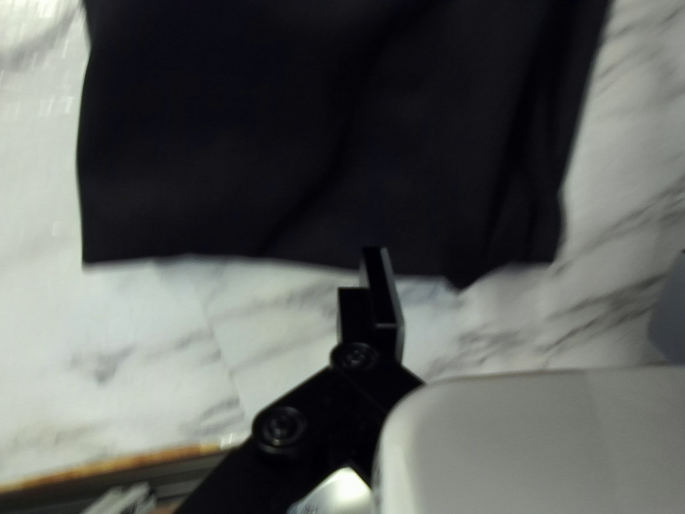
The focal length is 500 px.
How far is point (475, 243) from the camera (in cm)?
25.9
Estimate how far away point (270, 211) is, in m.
0.238
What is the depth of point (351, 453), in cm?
10.7
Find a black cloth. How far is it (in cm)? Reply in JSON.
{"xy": [308, 129], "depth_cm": 22.3}
